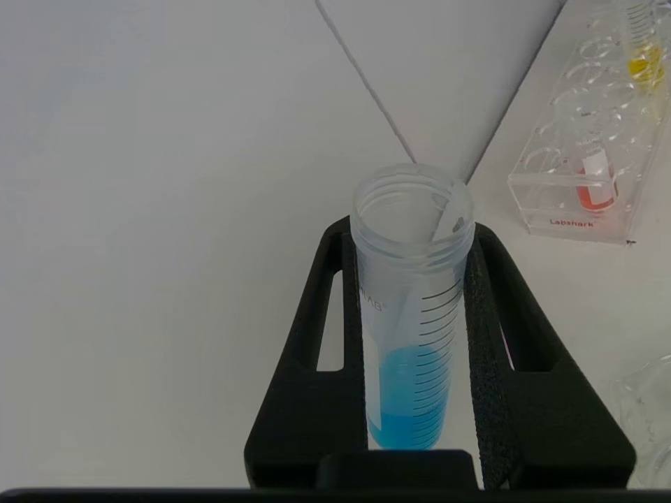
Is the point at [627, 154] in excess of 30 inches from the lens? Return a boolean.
False
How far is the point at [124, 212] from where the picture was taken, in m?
Around 0.282 metres
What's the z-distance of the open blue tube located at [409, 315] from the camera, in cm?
Around 12.0 centimetres
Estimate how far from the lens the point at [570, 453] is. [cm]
Around 6.1 centimetres
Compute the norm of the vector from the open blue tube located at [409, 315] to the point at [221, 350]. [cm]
Around 25.1 centimetres
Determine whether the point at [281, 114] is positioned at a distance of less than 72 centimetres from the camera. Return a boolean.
True
